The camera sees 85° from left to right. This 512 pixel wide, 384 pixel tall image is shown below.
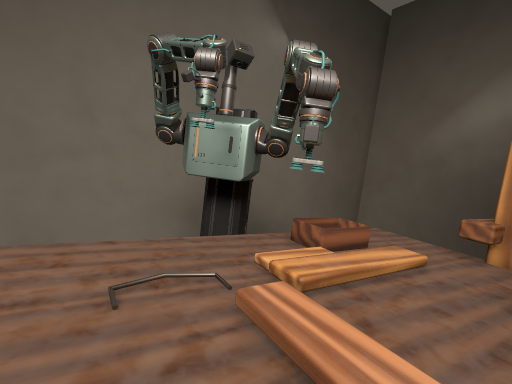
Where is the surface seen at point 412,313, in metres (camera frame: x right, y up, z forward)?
(0.271, -0.211, 0.486)

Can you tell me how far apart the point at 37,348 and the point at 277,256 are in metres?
0.435

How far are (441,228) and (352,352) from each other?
286.7 cm

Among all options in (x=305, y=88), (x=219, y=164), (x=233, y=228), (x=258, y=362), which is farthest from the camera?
(x=233, y=228)

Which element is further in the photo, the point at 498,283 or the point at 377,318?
the point at 498,283

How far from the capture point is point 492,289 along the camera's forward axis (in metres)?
0.656

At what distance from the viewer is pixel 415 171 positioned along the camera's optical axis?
287.2 cm

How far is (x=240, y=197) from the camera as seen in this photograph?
136.4 cm

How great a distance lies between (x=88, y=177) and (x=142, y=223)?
485 mm

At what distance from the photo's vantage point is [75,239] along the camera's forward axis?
187.4 cm

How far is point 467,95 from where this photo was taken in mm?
2526

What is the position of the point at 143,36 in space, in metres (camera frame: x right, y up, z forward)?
(-0.766, 1.059, 1.908)

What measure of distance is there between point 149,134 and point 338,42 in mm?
2163

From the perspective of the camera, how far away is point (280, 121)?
41.64 inches

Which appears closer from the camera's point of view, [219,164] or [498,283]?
[498,283]

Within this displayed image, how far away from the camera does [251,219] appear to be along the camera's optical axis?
2.643m

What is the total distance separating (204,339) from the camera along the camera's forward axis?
34.8cm

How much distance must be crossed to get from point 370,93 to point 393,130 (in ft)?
1.826

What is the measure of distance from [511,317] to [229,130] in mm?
985

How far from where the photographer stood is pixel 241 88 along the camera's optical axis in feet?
7.787

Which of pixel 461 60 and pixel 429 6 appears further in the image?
pixel 429 6

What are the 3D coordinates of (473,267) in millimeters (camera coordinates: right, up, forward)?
(638, -221, 822)

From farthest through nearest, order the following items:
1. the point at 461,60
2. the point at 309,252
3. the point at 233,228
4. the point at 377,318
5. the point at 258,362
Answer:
the point at 461,60 → the point at 233,228 → the point at 309,252 → the point at 377,318 → the point at 258,362
